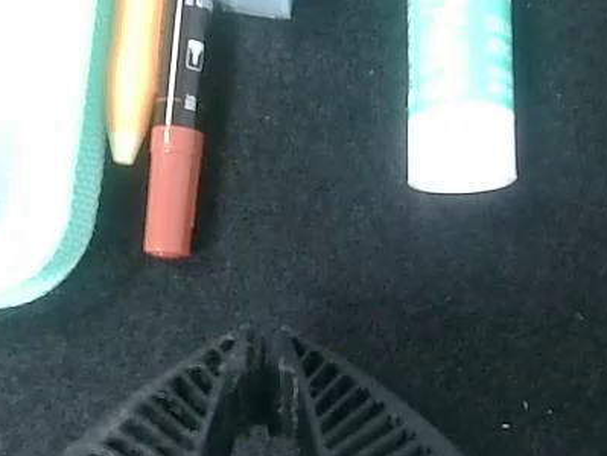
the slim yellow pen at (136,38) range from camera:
14.7 cm.
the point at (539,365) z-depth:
14.9 cm.
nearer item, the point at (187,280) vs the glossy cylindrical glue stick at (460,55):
The glossy cylindrical glue stick at (460,55).
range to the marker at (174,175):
14.7 cm.
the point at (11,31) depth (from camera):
15.7 cm.
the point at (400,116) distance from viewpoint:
15.4 cm.
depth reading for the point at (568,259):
15.0 cm.
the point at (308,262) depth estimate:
15.3 cm.
